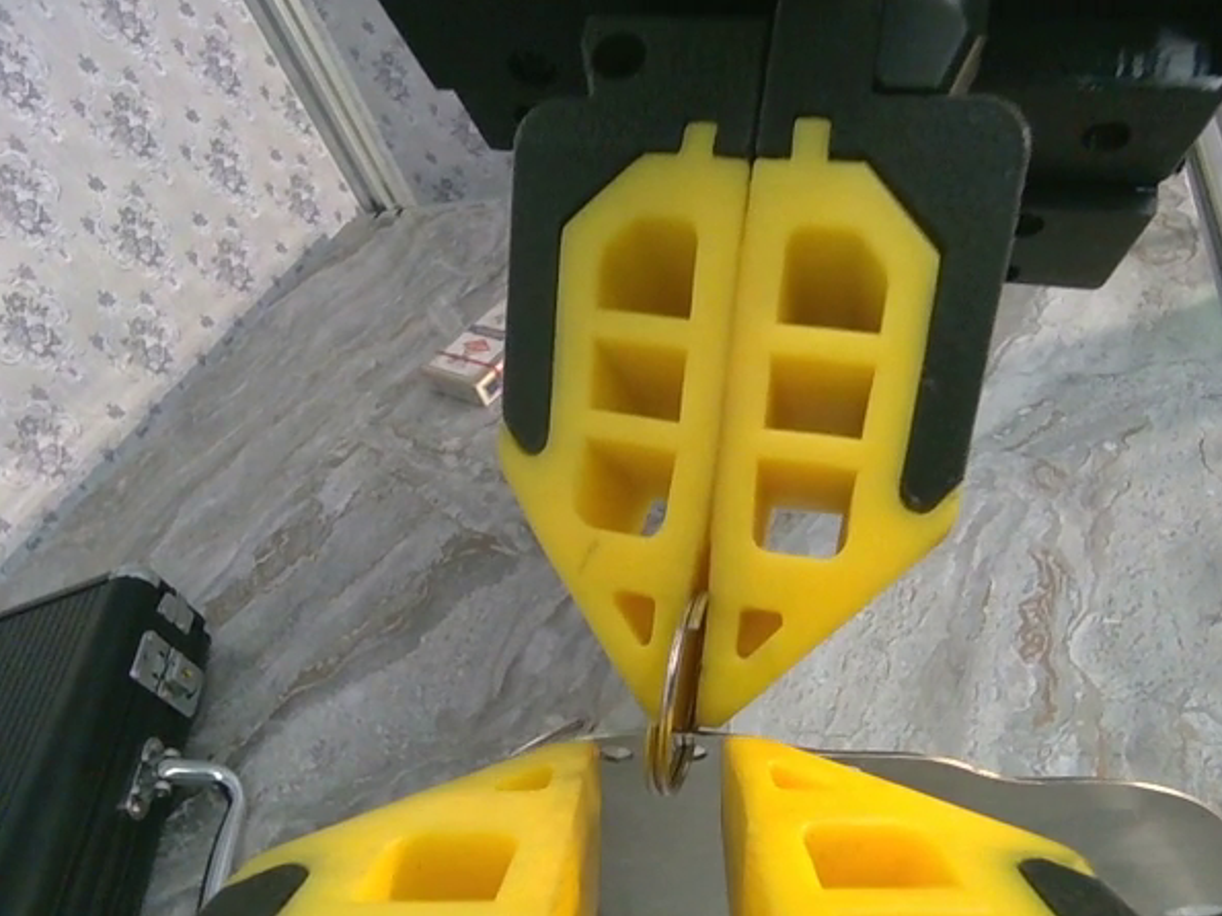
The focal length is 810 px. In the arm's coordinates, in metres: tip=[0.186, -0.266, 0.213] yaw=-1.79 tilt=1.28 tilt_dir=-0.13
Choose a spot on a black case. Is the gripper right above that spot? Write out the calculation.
Black case: pixel (89, 670)
Spot straight below the gripper: below the picture
Gap right in the picture ≈ -0.289 m
Gap up in the picture ≈ 0.150 m
Picture right, in the arm's axes = (cos(yaw), sin(yaw)) = (cos(-1.79), sin(-1.79)) = (-0.217, -0.976)
Picture up, in the arm's axes = (-sin(yaw), cos(yaw)) = (0.976, -0.217)
Move = gap right × picture right + gap up × picture up = -0.289 × (-0.217, -0.976) + 0.150 × (0.976, -0.217) = (0.209, 0.250) m
Target = tip + move = (0.186, -0.266) + (0.209, 0.250) = (0.395, -0.016) m
Distance to move = √(0.209² + 0.250²) = 0.326 m
Lined up (within 0.02 m)? 0.326 ≥ 0.02, so no
